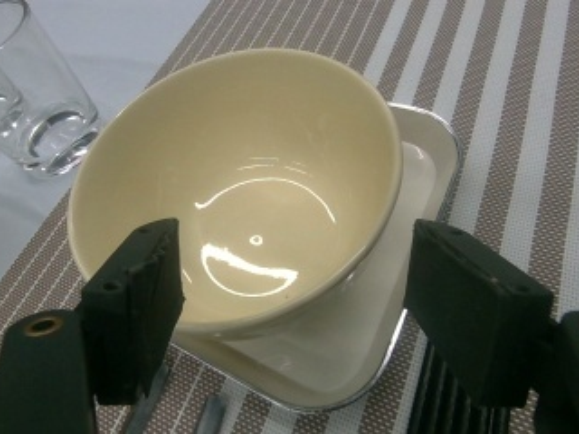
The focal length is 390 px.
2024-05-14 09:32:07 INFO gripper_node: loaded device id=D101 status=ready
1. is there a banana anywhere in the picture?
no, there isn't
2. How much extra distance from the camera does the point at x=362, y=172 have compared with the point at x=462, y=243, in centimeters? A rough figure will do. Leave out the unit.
7
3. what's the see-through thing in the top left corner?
a clear drinking glass
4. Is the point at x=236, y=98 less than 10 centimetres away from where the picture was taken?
No.
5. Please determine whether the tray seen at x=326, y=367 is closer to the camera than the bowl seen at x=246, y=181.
Yes.
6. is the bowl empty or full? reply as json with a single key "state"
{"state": "empty"}
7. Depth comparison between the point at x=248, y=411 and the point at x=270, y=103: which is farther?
point at x=270, y=103
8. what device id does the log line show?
the device id in the log is D101.
